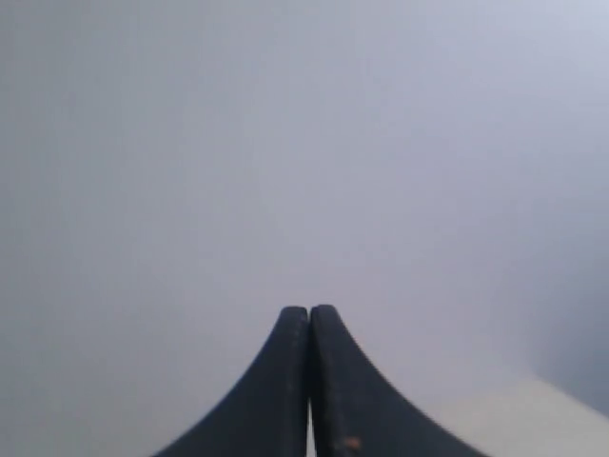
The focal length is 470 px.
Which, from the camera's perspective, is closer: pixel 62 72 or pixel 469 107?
pixel 62 72

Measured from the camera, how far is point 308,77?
619 millimetres

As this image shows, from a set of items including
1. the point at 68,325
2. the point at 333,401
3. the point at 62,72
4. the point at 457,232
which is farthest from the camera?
the point at 457,232

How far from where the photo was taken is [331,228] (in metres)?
0.661

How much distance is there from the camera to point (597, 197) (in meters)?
0.707

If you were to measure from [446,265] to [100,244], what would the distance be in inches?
19.02

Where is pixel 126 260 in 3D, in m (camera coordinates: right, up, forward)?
(-0.235, -0.066, 0.625)

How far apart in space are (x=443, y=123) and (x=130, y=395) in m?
0.576

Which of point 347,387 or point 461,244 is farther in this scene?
point 461,244

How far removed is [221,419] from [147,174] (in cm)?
57.6

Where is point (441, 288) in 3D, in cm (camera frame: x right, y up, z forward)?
(20.4, -11.5, 69.7)

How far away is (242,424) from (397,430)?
2.2 cm

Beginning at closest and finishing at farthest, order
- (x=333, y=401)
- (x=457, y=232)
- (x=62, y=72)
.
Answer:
(x=333, y=401)
(x=62, y=72)
(x=457, y=232)

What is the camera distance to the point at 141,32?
0.582 m

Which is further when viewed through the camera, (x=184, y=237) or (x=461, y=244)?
(x=461, y=244)

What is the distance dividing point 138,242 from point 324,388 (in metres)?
0.585

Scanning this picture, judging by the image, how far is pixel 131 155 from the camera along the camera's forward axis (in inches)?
23.78

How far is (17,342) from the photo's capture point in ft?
2.057

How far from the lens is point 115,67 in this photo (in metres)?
0.585

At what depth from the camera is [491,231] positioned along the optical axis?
0.693m

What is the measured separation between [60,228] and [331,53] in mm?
416

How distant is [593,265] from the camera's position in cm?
72.4

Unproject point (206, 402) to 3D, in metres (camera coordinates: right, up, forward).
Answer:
(-0.136, -0.272, 0.670)
